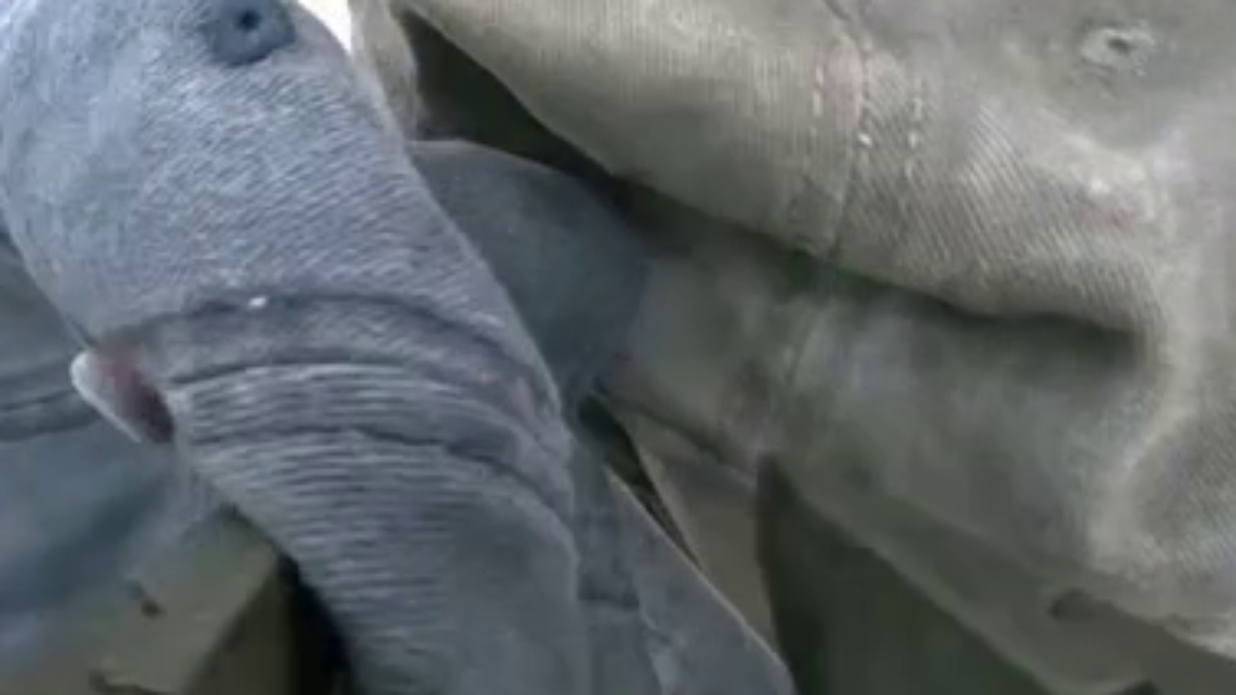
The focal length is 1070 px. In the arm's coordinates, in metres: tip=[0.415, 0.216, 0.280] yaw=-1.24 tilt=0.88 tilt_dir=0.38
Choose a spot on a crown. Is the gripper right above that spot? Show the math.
Crown: pixel (358, 368)
Going straight down, the gripper lands at: (562, 491)
Error right in the image ≈ -0.017 m
Error up in the image ≈ 0.000 m
Image right, in the arm's axes = (cos(yaw), sin(yaw)) = (cos(-1.24), sin(-1.24)) = (0.325, -0.946)
Image up, in the arm's axes = (-sin(yaw), cos(yaw)) = (0.946, 0.325)
Move = error right × image right + error up × image up = -0.017 × (0.325, -0.946) + 0.000 × (0.946, 0.325) = (-0.006, 0.016) m
New position = tip + move = (0.415, 0.216) + (-0.006, 0.016) = (0.409, 0.232) m
Distance to move = √((-0.006)² + 0.016²) = 0.017 m
Lined up (within 0.02 m)? 0.017 < 0.02, so yes
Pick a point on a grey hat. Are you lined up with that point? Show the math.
Grey hat: pixel (985, 136)
Going straight down, the gripper lands at: (562, 491)
Error right in the image ≈ 0.045 m
Error up in the image ≈ 0.032 m
Image right, in the arm's axes = (cos(yaw), sin(yaw)) = (cos(-1.24), sin(-1.24)) = (0.325, -0.946)
Image up, in the arm's axes = (-sin(yaw), cos(yaw)) = (0.946, 0.325)
Move = error right × image right + error up × image up = 0.045 × (0.325, -0.946) + 0.032 × (0.946, 0.325) = (0.045, -0.032) m
New position = tip + move = (0.415, 0.216) + (0.045, -0.032) = (0.460, 0.184) m
Distance to move = √(0.045² + (-0.032)²) = 0.055 m
Lined up (within 0.02 m)? 0.055 ≥ 0.02, so no
